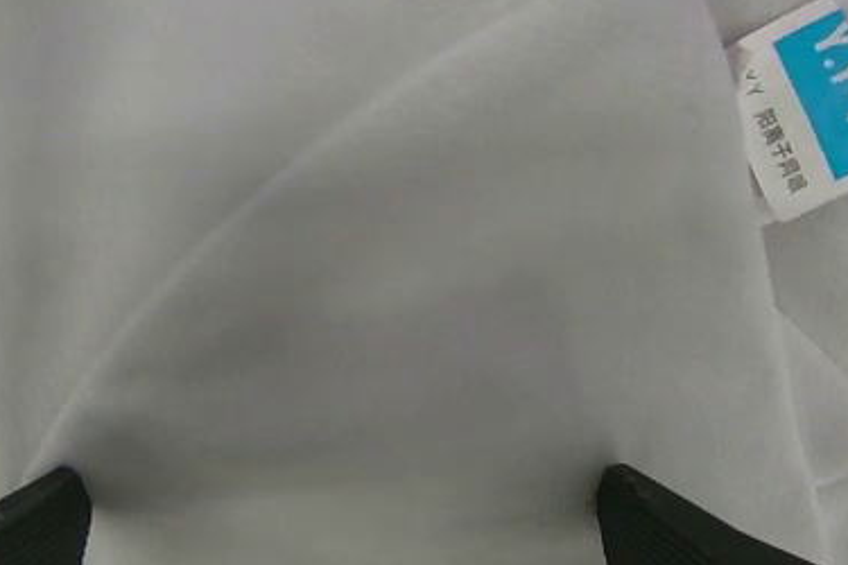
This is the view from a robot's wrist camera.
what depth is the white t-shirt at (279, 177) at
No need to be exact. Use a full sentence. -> From the lens, the white t-shirt is about 13 cm away.
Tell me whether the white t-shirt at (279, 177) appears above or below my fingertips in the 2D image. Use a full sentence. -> The white t-shirt at (279, 177) appears above the fingertips in the 2D image.
